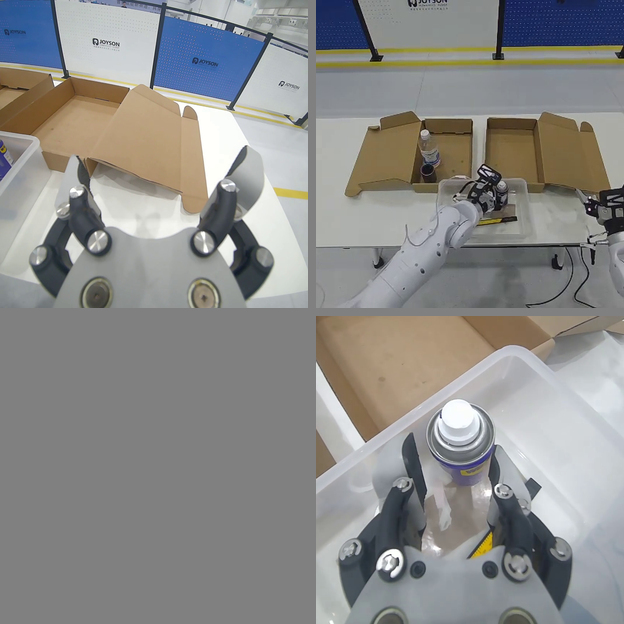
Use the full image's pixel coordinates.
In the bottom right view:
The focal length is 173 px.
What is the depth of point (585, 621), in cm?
15.5
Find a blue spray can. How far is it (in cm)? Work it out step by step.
Pixel: (460, 451)
Opposite edges: (439, 463), (490, 417)
Span in pixels = √((490 - 439)² + (463 - 417)²) = 69 px
Real span ≈ 4.1 cm
Distance from the camera = focal length × real span / span in pixels = 173 × 4.1 / 69 = 10.3 cm
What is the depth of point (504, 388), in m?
0.162
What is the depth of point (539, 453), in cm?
20.9
